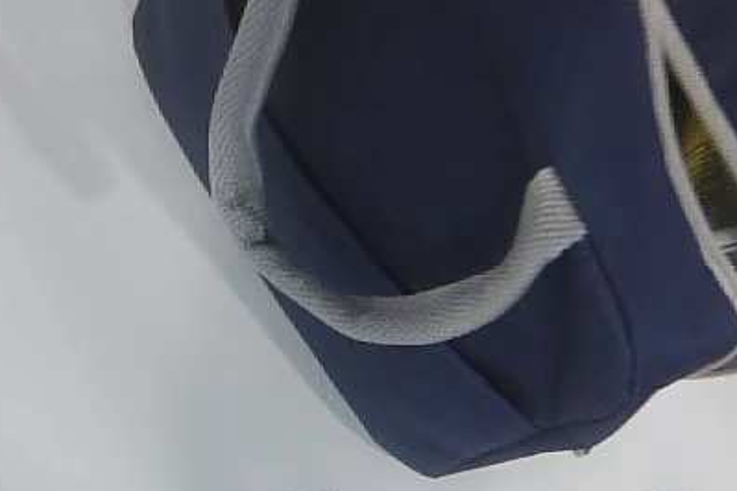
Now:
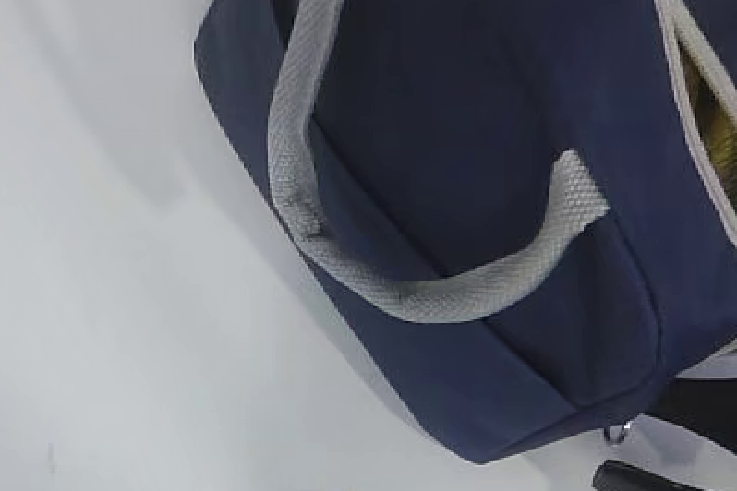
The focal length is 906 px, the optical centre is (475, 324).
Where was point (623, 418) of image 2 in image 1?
[588, 442]
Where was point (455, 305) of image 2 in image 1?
[413, 327]
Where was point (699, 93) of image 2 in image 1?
[674, 99]
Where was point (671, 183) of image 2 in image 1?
[650, 205]
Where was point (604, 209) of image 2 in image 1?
[582, 234]
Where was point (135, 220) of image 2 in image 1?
[64, 212]
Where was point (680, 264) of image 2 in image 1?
[658, 292]
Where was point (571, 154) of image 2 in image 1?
[548, 173]
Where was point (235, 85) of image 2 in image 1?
[176, 70]
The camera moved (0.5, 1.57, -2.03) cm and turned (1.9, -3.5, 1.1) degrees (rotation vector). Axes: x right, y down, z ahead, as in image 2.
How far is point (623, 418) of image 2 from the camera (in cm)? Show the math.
In image 1: (588, 442)
Lens distortion: small
With the camera's turn undone = (588, 442) rotated by (-1.9, 3.5, -1.1) degrees = (648, 471)
Disparity in y = 471 − 418 = 53 px
Pixels from centre = 471 − 324 = 147 px
Depth = (focal length × move down − pixels from centre × move ahead) ÷ disparity = (906 × 1.57 − 147 × (-2.03)) ÷ 53 = (1422.42 − (-298.41)) ÷ 53 = 1720.83 ÷ 53 = 32.5 cm
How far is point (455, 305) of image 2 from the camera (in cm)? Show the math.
In image 1: (413, 327)
Lens distortion: small
With the camera's turn undone = (413, 327) rotated by (-1.9, 3.5, -1.1) degrees = (469, 358)
Disparity in y = 358 − 305 = 53 px
Pixels from centre = 358 − 324 = 34 px
Depth = (focal length × move down − pixels from centre × move ahead) ÷ disparity = (906 × 1.57 − 34 × (-2.03)) ÷ 53 = (1422.42 − (-69.02)) ÷ 53 = 1491.44 ÷ 53 = 28.1 cm
